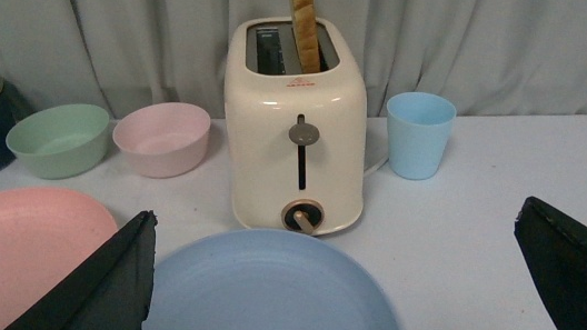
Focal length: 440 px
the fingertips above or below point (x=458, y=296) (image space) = above
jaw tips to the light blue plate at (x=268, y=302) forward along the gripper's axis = 17 cm
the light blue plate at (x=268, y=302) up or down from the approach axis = down
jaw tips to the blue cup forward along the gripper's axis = 33 cm
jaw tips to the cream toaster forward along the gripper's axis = 23 cm
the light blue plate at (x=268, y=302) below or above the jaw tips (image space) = below
